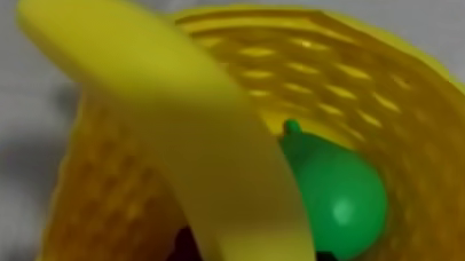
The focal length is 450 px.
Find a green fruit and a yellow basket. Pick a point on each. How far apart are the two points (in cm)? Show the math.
Green fruit: pixel (337, 179), depth ≈ 24.7 cm
Yellow basket: pixel (329, 72), depth ≈ 25.7 cm
Offset across the image ≈ 6.3 cm
Depth offset = 25.7 - 24.7 = 1.0 cm
Straight-line distance = √(offset across the image² + depth offset²) = √(6.3² + 1.0²) = 6.4 cm
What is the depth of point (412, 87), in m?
0.233
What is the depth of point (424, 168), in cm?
24.0
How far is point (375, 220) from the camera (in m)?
0.254
